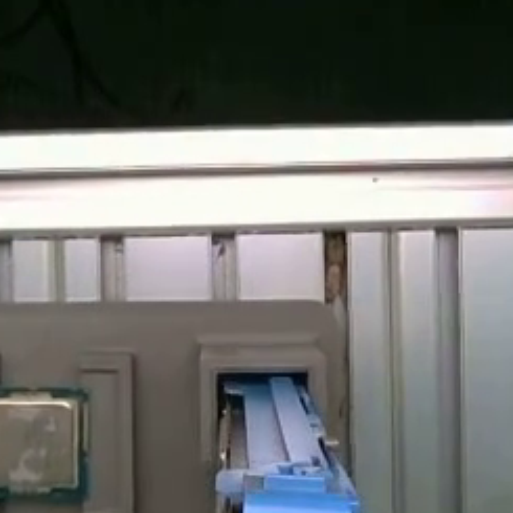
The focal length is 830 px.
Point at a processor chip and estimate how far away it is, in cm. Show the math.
Location: (32, 430)
Opposite edges: (32, 390), (32, 495)
Size in pixels = 495 - 390 = 105 px
Real size ≈ 3.5 cm
Distance = focal length · real size / size in pixels = 830 · 3.5 / 105 = 27.7 cm
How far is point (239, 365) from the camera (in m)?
0.258
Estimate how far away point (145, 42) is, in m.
1.117
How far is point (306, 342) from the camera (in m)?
0.284
